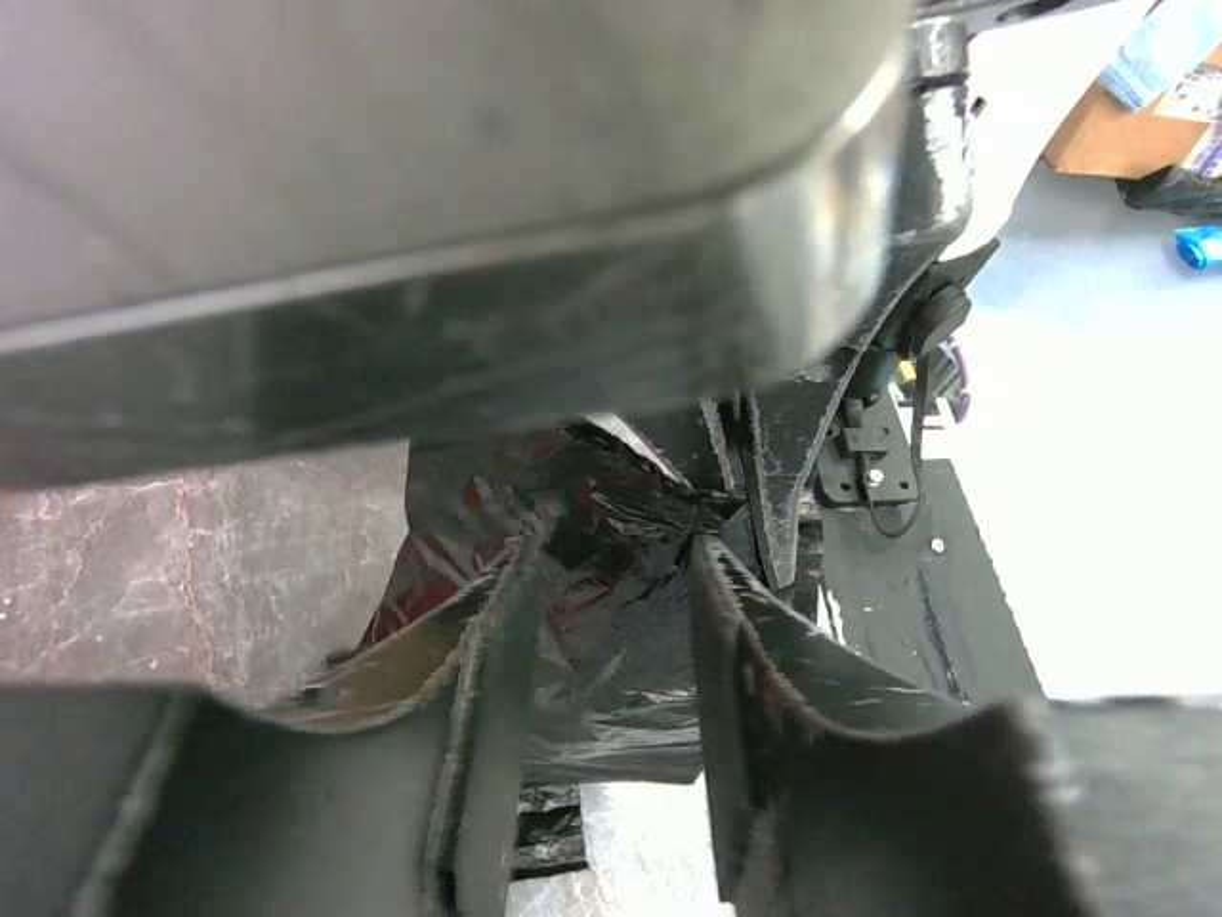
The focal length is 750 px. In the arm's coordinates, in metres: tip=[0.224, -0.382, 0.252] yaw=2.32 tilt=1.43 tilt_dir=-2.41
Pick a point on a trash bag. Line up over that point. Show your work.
Trash bag: pixel (613, 717)
Spot straight below the gripper: (610, 567)
Offset right in the picture ≈ 0.006 m
Offset up in the picture ≈ -0.018 m
Picture right, in the arm's axes = (cos(yaw), sin(yaw)) = (cos(2.32), sin(2.32)) = (-0.681, 0.732)
Picture up, in the arm's axes = (-sin(yaw), cos(yaw)) = (-0.732, -0.681)
Move = offset right × picture right + offset up × picture up = 0.006 × (-0.681, 0.732) + (-0.018) × (-0.732, -0.681) = (0.009, 0.017) m
Goal = tip + move = (0.224, -0.382) + (0.009, 0.017) = (0.233, -0.365) m
Distance to move = √(0.009² + 0.017²) = 0.019 m
Lined up before the move (within 0.02 m)? 0.019 < 0.02, so yes
